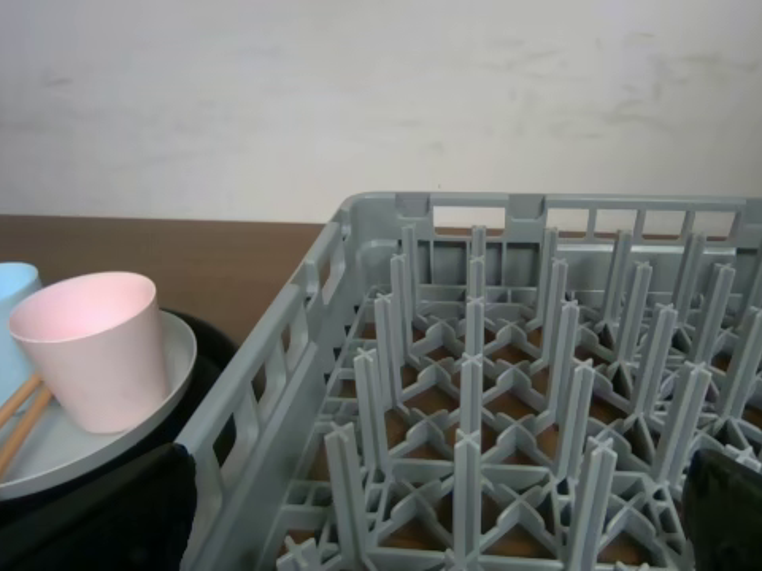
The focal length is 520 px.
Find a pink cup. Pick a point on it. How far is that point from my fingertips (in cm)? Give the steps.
Where the fingertips would meet: at (435, 472), depth ≈ 9.5 cm
Pink cup: at (100, 387), depth ≈ 30.2 cm
Forward = object depth − fingertip depth = 30.2 − 9.5 = 20.7 cm
Right of the fingertips ≈ -19.8 cm
Down from the fingertips ≈ 2.7 cm
Total distance = √(forward² + right² + down²) = √(20.7² + (-19.8)² + 2.7²) = 28.8 cm
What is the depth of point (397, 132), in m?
0.588
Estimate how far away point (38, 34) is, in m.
0.577
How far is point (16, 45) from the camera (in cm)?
58.5
